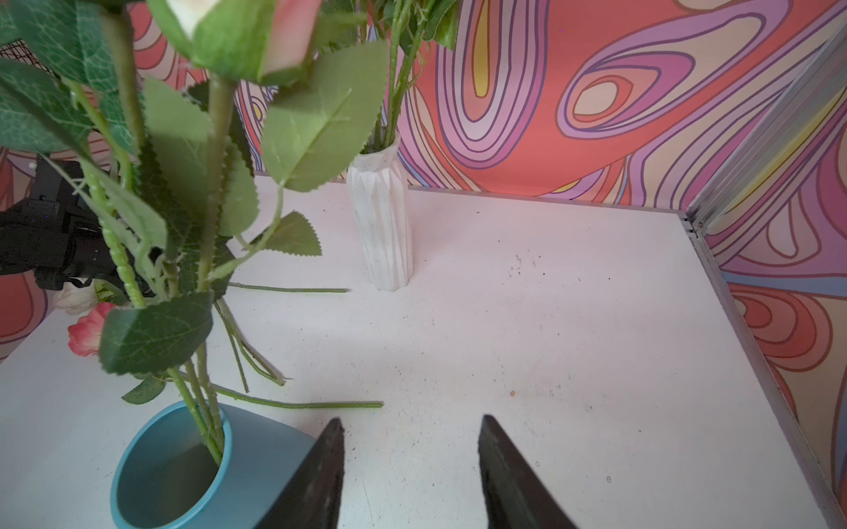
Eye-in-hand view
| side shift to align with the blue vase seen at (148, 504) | 172 mm to the left |
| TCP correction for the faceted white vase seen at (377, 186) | 42 mm to the left / 4 mm up |
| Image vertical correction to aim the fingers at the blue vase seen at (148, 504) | Down |
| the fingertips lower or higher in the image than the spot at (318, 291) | Lower |
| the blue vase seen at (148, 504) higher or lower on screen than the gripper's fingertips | Lower |
